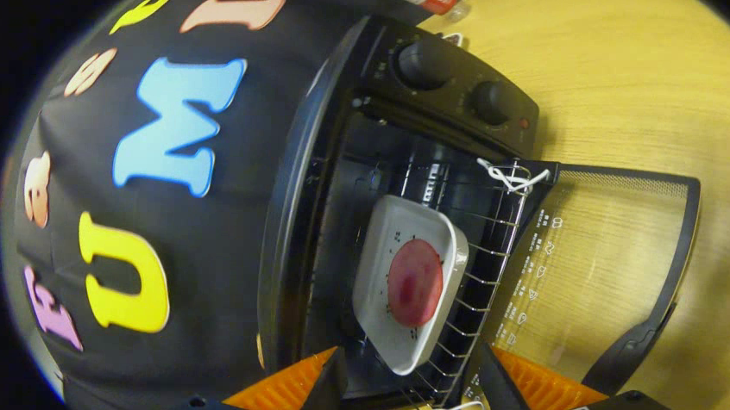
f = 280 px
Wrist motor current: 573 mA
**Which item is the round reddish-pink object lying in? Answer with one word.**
Dish

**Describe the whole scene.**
A small black oven with two knobs stands with its glass door open on a yellowish wood-look surface, and a white dish holding a round, reddish-pink item sits on its wire rack. To the left is a black covering with colourful letters on it. Two orange and black gripper fingers reach in from the bottom edge.

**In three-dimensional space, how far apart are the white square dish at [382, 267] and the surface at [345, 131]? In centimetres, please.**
Around 16.7 cm

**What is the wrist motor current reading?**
The wrist motor current is 573 mA.

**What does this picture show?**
It shows an open black toaster oven with a white dish holding a round reddish item inside, seen from between orange gripper fingers.

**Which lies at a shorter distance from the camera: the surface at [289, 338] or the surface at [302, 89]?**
The surface at [289, 338]

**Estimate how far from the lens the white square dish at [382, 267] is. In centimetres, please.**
Around 26.8 cm

